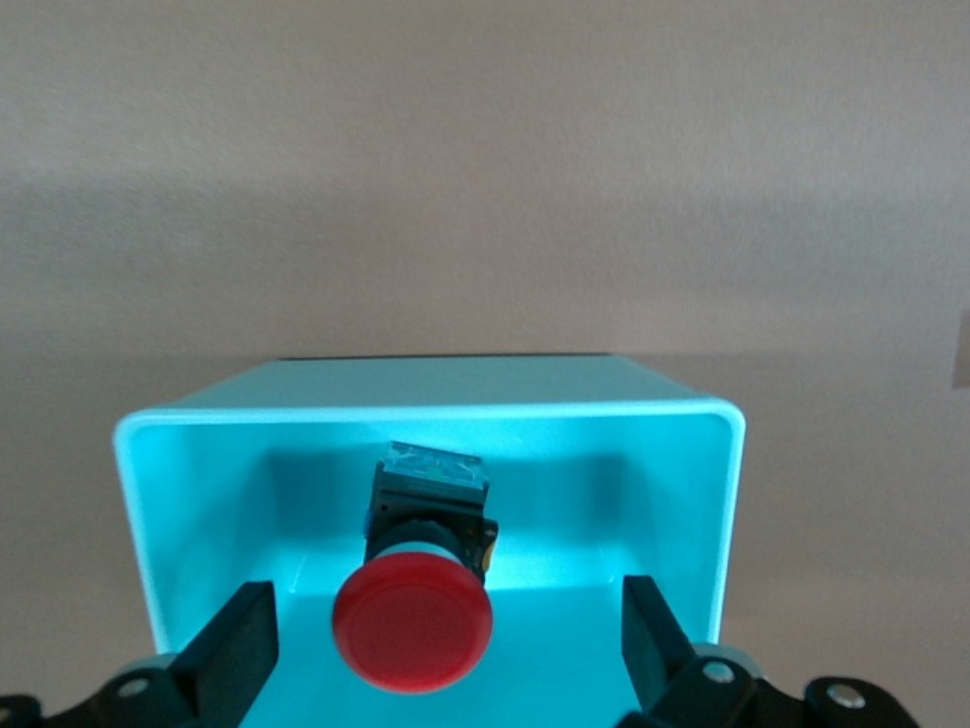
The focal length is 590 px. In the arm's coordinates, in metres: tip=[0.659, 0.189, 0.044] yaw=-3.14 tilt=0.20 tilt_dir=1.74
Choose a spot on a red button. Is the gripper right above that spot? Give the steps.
Red button: at (414, 627)
Where the gripper would land: (452, 592)
Error right in the picture ≈ -0.008 m
Error up in the picture ≈ 0.011 m (measured parallel to the ground, though from here the point appears below the landing spot)
Picture right, in the arm's axes = (cos(yaw), sin(yaw)) = (cos(-3.14), sin(-3.14)) = (-1.000, -0.002)
Picture up, in the arm's axes = (-sin(yaw), cos(yaw)) = (0.002, -1.000)
Move = error right × picture right + error up × picture up = -0.008 × (-1.000, -0.002) + 0.011 × (0.002, -1.000) = (0.008, -0.011) m
Target = tip + move = (0.659, 0.189) + (0.008, -0.011) = (0.667, 0.178) m
Length of the move = √(0.008² + (-0.011)²) = 0.014 m
Lined up (within 0.02 m)? 0.014 < 0.02, so yes
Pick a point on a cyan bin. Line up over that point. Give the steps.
Cyan bin: at (425, 407)
Where the gripper would land: (452, 592)
Error right in the picture ≈ -0.004 m
Error up in the picture ≈ 0.061 m
Picture right, in the arm's axes = (cos(yaw), sin(yaw)) = (cos(-3.14), sin(-3.14)) = (-1.000, -0.002)
Picture up, in the arm's axes = (-sin(yaw), cos(yaw)) = (0.002, -1.000)
Move = error right × picture right + error up × picture up = -0.004 × (-1.000, -0.002) + 0.061 × (0.002, -1.000) = (0.004, -0.061) m
Target = tip + move = (0.659, 0.189) + (0.004, -0.061) = (0.663, 0.128) m
Length of the move = √(0.004² + (-0.061)²) = 0.061 m
Lined up already (within 0.02 m)? 0.061 ≥ 0.02, so no
